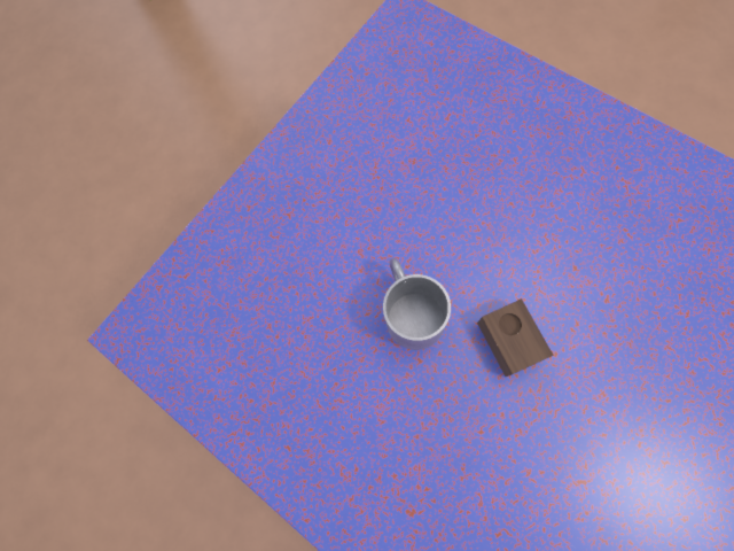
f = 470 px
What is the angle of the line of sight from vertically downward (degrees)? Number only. 17
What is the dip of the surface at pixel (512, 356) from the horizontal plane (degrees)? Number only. 1
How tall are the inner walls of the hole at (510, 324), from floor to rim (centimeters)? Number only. 0.8
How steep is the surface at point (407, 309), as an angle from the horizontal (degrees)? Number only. 0
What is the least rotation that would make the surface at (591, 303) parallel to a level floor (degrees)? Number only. 0
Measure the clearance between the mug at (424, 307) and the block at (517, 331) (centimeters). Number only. 4.0
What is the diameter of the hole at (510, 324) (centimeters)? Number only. 2.6
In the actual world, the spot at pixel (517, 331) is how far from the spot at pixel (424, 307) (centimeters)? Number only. 11.7
